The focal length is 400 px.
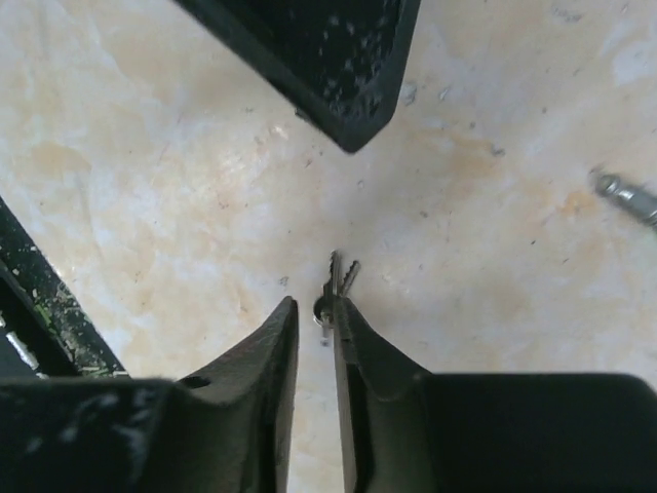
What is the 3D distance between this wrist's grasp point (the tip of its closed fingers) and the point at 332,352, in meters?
0.041

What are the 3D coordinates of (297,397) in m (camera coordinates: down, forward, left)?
(0.069, 0.186, 0.014)

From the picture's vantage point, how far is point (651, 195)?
0.154 metres

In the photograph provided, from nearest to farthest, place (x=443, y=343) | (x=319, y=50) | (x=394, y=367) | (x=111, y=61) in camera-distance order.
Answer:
(x=319, y=50), (x=394, y=367), (x=111, y=61), (x=443, y=343)

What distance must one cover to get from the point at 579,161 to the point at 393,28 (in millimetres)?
131

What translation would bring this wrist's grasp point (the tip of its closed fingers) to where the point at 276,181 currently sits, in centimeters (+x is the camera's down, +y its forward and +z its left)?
(-4.8, 1.4, 1.7)

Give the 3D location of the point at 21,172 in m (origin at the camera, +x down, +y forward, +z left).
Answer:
(-0.032, 0.162, 0.126)

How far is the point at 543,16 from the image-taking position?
0.148 m

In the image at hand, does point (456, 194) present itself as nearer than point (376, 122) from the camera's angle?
No

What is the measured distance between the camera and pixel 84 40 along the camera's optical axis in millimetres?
151

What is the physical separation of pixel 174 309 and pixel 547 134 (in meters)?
0.171

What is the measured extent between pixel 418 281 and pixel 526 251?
47mm

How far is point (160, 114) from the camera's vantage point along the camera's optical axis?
0.157 metres

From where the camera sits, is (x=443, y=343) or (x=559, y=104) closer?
(x=559, y=104)

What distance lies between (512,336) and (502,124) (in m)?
0.091

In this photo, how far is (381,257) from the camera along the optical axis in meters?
0.170

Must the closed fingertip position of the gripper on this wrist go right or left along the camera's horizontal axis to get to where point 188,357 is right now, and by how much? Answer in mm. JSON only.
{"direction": "left", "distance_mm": 60}

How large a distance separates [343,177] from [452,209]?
47 millimetres

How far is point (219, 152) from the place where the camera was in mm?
160

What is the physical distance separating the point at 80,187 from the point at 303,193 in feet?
0.301

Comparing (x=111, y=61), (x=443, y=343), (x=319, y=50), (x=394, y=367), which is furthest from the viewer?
(x=443, y=343)

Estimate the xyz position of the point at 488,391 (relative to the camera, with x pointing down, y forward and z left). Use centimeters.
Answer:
(1.2, 3.4, -1.3)

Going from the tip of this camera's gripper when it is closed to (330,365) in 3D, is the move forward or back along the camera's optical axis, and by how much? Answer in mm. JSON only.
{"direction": "forward", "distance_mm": 33}

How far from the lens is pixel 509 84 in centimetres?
15.3

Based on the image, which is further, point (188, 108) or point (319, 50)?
point (188, 108)

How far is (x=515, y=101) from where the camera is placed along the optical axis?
15.5 centimetres

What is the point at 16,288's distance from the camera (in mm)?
182
